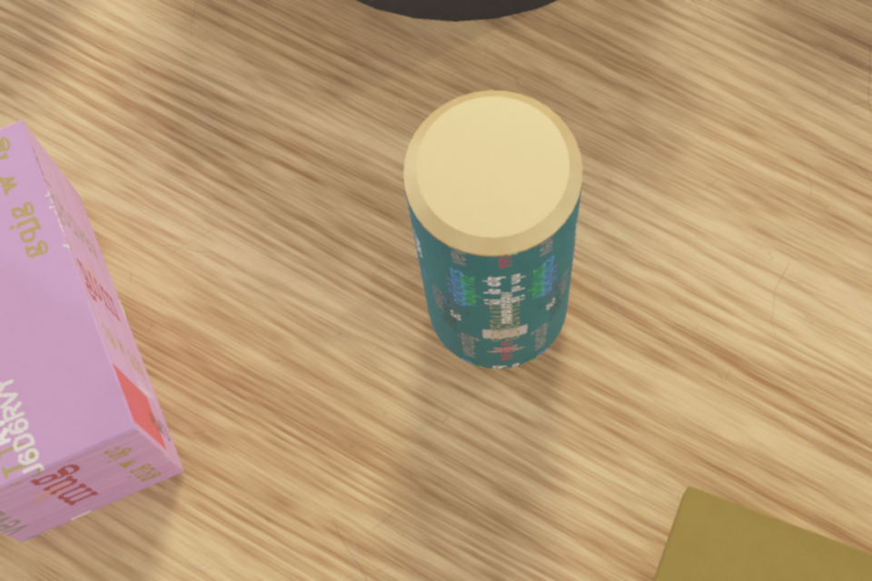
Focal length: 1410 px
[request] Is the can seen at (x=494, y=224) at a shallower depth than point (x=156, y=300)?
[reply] yes
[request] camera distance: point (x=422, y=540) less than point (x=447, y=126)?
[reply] no
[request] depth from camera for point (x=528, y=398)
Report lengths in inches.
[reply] 20.8
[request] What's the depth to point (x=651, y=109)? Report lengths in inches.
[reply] 22.2
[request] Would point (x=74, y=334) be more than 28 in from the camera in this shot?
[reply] no
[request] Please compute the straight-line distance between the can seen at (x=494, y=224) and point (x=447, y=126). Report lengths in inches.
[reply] 1.3
